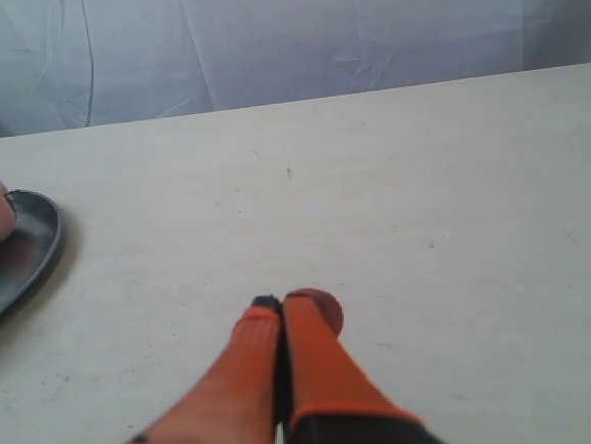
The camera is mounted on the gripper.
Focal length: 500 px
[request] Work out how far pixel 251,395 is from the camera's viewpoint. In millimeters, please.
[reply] 77 millimeters.
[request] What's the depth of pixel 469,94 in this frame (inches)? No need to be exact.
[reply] 25 inches.
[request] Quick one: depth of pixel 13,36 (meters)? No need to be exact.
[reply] 0.79 meters.
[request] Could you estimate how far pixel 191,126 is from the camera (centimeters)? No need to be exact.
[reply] 69 centimeters.
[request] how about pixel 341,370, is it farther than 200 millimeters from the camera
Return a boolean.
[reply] False
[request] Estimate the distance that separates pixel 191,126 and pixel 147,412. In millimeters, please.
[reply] 441 millimeters.
